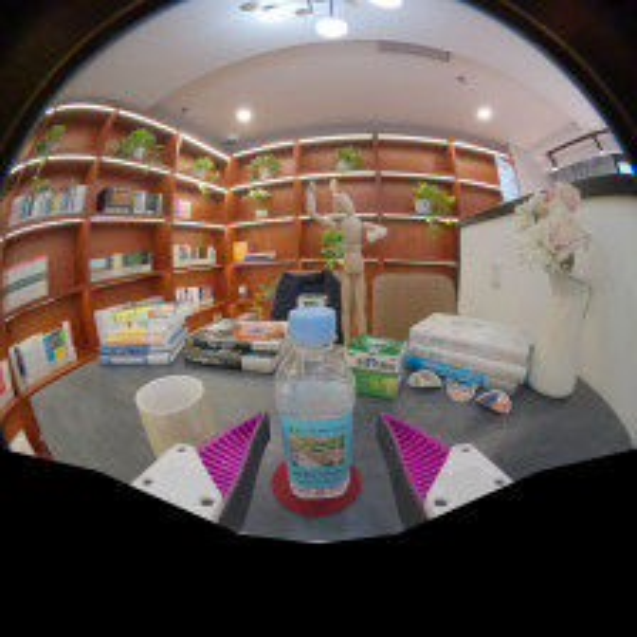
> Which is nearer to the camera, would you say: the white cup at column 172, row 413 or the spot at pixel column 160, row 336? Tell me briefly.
The white cup at column 172, row 413.
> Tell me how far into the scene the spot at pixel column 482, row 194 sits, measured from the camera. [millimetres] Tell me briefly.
About 1911 mm.
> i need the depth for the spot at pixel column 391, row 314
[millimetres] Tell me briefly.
Approximately 1028 mm.
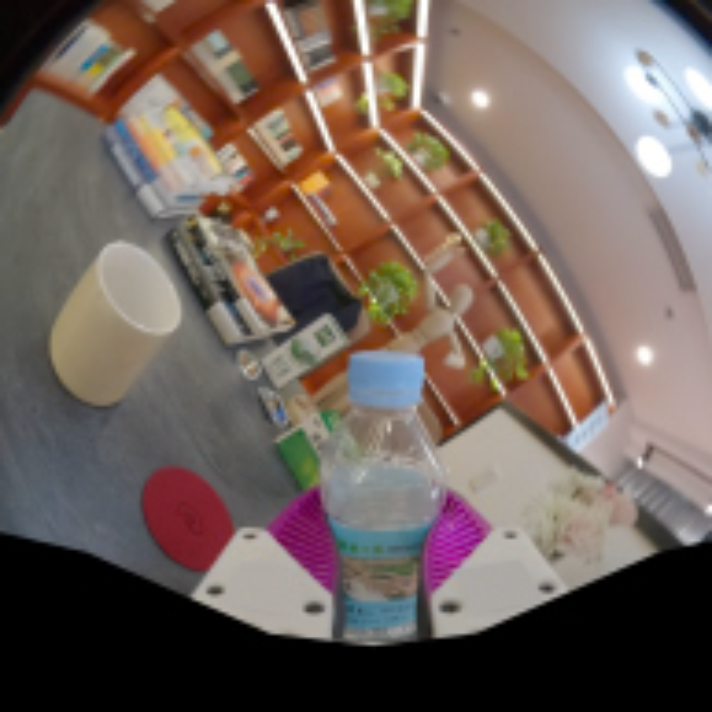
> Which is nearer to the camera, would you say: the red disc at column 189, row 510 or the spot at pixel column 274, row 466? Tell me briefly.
The red disc at column 189, row 510.
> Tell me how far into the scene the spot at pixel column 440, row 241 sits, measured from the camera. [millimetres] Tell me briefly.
About 2342 mm.
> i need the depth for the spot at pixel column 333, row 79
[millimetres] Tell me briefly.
Approximately 1506 mm.
